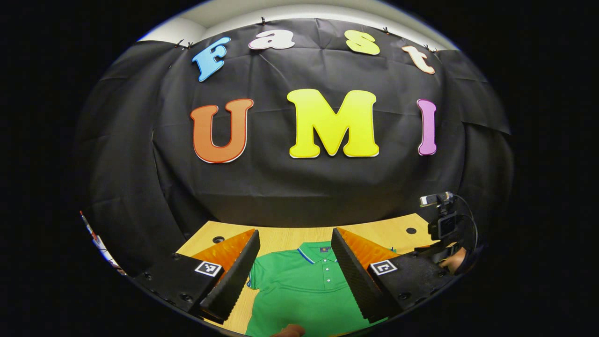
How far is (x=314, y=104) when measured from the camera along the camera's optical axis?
0.520 m

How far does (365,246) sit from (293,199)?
0.492 metres

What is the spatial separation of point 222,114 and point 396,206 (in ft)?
3.034

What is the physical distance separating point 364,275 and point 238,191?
1.946 feet

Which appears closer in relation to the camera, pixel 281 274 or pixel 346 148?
pixel 281 274

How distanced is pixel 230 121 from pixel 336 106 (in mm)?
433

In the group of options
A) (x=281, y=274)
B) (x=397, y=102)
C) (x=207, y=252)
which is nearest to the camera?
(x=207, y=252)

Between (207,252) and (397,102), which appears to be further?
(397,102)

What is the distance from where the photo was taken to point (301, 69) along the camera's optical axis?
1.664ft

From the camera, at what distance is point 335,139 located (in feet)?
1.743

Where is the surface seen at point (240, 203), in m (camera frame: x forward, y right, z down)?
(0.593, -0.248, 0.157)

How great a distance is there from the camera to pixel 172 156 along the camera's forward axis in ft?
1.665

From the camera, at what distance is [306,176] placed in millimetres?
561

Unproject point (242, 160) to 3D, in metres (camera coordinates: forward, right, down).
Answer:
(0.565, -0.225, -0.047)

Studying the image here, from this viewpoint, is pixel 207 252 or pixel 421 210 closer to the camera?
pixel 207 252

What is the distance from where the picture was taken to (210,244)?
44.5 cm

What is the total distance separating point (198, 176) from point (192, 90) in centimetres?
50.6

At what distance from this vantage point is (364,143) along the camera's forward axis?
20.51 inches

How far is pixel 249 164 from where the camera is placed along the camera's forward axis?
22.39 inches

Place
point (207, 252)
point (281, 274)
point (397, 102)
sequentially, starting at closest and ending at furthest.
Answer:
point (207, 252) → point (281, 274) → point (397, 102)

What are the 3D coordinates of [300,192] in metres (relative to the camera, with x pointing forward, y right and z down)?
(0.575, 0.008, 0.093)

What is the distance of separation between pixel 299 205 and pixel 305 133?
32.4 cm

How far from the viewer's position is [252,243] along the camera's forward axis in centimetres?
11.9
